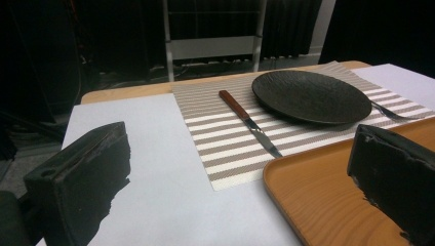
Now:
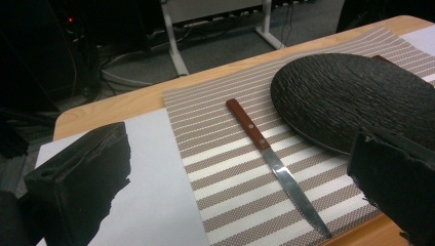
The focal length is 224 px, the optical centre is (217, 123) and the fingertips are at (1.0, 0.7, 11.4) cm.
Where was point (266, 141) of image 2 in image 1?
[247, 113]
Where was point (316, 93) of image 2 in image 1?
[285, 92]
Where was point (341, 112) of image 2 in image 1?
[301, 103]
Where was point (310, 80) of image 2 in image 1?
[281, 84]
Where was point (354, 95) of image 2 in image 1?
[311, 95]
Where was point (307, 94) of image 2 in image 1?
[278, 91]
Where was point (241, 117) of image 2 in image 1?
[229, 99]
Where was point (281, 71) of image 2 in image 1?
[261, 76]
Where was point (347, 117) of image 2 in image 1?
[304, 105]
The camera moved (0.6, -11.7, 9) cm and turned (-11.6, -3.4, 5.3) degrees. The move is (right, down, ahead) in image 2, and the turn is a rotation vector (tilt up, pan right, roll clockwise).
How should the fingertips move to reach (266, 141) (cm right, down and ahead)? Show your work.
Same point in image 1: (247, 113)
Lens distortion: small
Without the rotation = (247, 113) rotated by (11.6, 3.4, -5.3) degrees = (259, 63)
Shift in y = 63 - 141 = -78 px
Pixels from centre = 63 - 123 = -60 px
Depth = (focal length * move down - pixels from centre * move ahead) / shift = (224 * (-11.7) - (-60) * 9) / (-78) = (-2620.8 - (-540)) / (-78) = -2080.8 / (-78) = 26.7 cm
Right of the camera = (x - centre x) * depth / focal length = (266 - 217) * 26.7 / 224 = 5.8 cm
Down from the camera = (y - centre y) * depth / focal length = (141 - 123) * 26.7 / 224 = 2.1 cm
Offset = (right, down, depth) - fingertips = (5.8, 2.1, 26.7) - (1.0, 0.7, 11.4) = (4.8, 1.4, 15.3) cm
If I closed now, would that point be between the fingertips? no
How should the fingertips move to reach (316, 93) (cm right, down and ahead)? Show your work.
Same point in image 1: (285, 92)
Lens distortion: small
Without the rotation = (285, 92) rotated by (11.6, 3.4, -5.3) degrees = (298, 35)
Shift in y = 35 - 93 = -58 px
Pixels from centre = 35 - 123 = -88 px
Depth = (focal length * move down - pixels from centre * move ahead) / shift = (224 * (-11.7) - (-88) * 9) / (-58) = (-2620.8 - (-792)) / (-58) = -1828.8 / (-58) = 31.5 cm
Right of the camera = (x - centre x) * depth / focal length = (316 - 217) * 31.5 / 224 = 13.9 cm
Down from the camera = (y - centre y) * depth / focal length = (93 - 123) * 31.5 / 224 = -4.2 cm
Offset = (right, down, depth) - fingertips = (13.9, -4.2, 31.5) - (1.0, 0.7, 11.4) = (12.9, -4.9, 20.1) cm
If I closed now, would that point be between the fingertips? no
